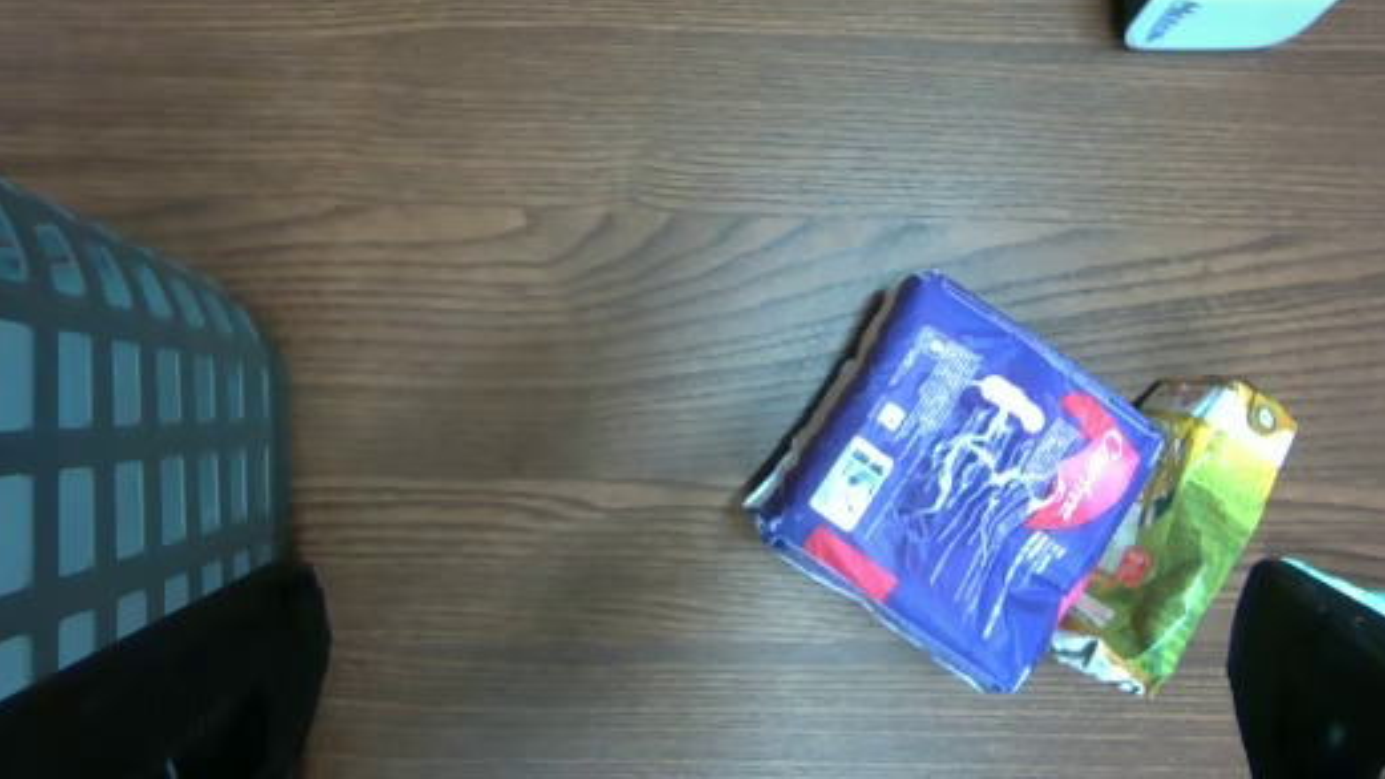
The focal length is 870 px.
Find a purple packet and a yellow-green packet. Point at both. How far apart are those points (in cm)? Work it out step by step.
Purple packet: pixel (939, 501), depth ~ 33.7 cm
Yellow-green packet: pixel (1128, 623), depth ~ 34.3 cm
Offset across the image ~ 9.2 cm
Depth offset = 34.3 - 33.7 = 0.6 cm
Distance = sqrt(offset across the image**2 + depth offset**2) = sqrt(9.2**2 + 0.6**2) = 9.2 cm
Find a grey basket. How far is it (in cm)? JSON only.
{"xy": [97, 368], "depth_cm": 23.1}
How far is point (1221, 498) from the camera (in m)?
0.352
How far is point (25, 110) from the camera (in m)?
0.393
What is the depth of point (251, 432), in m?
0.327
